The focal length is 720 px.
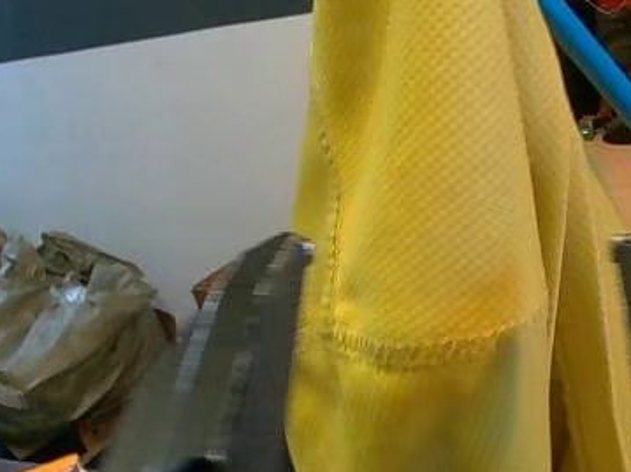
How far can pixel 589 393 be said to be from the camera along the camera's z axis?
0.466 ft

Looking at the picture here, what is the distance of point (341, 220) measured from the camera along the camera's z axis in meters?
0.131

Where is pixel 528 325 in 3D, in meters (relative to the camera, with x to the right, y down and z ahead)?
(0.034, 0.014, 0.113)

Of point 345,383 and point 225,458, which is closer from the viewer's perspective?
point 225,458

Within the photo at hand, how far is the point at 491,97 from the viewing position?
4.25 inches

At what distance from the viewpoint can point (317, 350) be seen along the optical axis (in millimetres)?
132

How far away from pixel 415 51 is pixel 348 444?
0.072 metres

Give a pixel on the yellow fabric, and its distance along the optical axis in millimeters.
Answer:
[438,186], 111 millimeters

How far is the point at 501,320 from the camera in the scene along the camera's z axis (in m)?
0.110

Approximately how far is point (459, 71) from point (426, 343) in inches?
1.67

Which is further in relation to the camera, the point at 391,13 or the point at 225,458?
the point at 391,13

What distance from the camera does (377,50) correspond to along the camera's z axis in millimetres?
119

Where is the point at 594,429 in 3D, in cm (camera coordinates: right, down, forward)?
(5.8, 4.0, 14.6)

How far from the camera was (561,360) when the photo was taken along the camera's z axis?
0.461 ft

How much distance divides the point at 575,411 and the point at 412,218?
0.208 ft

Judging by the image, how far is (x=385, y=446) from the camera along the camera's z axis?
129mm

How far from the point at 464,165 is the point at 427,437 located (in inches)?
1.88
